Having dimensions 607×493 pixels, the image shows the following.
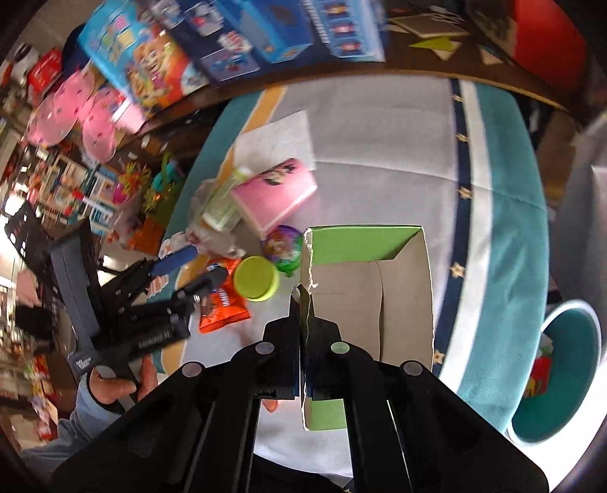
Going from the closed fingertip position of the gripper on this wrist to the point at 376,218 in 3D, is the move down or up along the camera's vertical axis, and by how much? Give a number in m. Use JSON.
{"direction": "up", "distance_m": 0.066}

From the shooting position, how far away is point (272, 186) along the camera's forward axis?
24.4 centimetres

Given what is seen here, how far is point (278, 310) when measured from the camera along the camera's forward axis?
0.27m

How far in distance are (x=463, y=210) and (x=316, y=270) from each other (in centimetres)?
18.4

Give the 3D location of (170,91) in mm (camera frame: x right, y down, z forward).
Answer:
(-382, -449, 500)

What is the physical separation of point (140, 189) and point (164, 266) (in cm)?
87.9

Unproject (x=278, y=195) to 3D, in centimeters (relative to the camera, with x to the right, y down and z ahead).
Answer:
(-2.3, -5.2, 24.5)

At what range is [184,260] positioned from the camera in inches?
9.69

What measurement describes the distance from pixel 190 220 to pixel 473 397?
0.43 m

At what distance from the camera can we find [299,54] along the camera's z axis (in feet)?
1.09

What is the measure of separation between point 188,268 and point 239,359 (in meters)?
0.32

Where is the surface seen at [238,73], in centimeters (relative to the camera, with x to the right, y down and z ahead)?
(-14.1, -39.2, 41.6)

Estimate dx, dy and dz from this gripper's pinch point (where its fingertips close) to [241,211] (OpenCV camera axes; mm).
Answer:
(-65, -72, 115)

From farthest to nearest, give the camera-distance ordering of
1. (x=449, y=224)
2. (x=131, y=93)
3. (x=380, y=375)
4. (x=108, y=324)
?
(x=131, y=93)
(x=449, y=224)
(x=108, y=324)
(x=380, y=375)

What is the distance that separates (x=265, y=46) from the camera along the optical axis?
324 millimetres

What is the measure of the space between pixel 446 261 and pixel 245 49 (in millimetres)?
506

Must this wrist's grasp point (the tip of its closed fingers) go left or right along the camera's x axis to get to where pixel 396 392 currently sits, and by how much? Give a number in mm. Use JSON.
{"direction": "right", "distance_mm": 32}

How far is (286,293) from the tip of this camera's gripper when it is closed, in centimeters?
14.4

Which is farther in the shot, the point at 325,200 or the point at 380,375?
the point at 325,200

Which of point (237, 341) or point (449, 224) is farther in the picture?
point (237, 341)

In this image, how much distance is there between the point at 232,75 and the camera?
1.400 feet

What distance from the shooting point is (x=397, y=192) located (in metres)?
0.25

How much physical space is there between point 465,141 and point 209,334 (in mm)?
442

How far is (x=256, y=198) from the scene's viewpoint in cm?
23.7

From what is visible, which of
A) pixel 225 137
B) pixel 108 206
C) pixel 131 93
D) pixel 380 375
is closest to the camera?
pixel 380 375

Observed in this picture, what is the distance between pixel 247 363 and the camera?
0.07 m

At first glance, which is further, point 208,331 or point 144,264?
point 208,331
